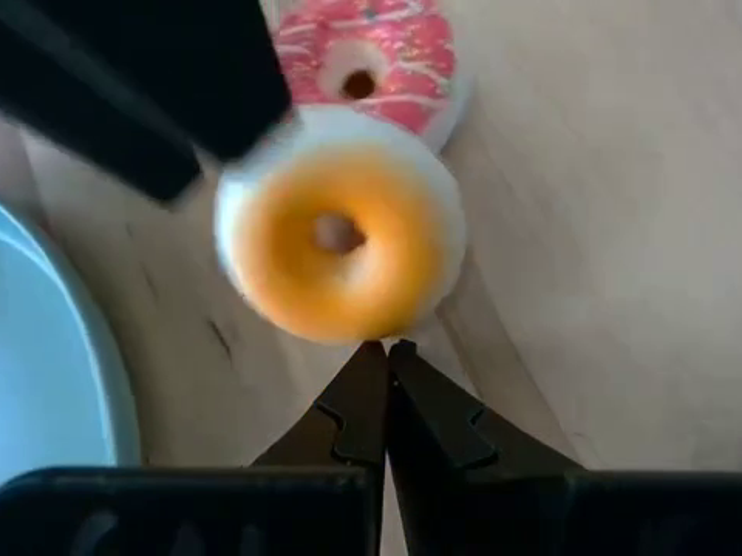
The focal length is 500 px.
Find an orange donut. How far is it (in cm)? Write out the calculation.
Pixel: (339, 295)
Endpoints: (235, 244), (441, 244)
Size in pixels = 441 - 235 = 206 px
Physical size ~ 3.9 cm
Distance = focal length * physical size / size in pixels = 500 * 3.9 / 206 = 9.5 cm
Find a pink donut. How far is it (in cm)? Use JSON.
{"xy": [364, 48], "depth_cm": 11.8}
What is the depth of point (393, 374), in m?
0.088
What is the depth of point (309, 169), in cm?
9.1
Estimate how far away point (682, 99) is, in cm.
11.0
